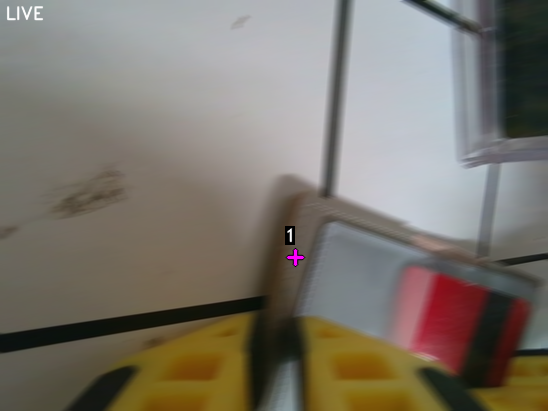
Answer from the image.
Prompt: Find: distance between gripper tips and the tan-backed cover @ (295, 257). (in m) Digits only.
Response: 0.021

